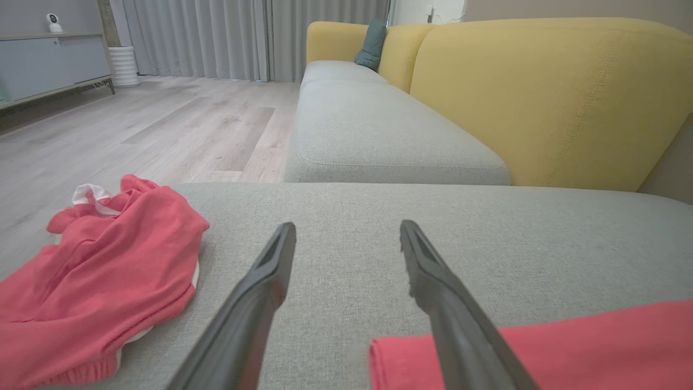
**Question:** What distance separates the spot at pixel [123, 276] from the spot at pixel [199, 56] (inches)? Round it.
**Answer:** 155 in

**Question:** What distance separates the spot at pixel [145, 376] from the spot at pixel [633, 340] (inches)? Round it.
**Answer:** 14 in

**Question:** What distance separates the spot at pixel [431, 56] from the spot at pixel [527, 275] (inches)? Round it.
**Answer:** 51 in

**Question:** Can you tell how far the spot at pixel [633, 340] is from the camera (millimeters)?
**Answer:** 186 mm

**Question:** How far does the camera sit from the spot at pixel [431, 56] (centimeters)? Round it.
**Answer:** 125 cm

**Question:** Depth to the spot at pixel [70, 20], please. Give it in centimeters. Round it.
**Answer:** 212 cm

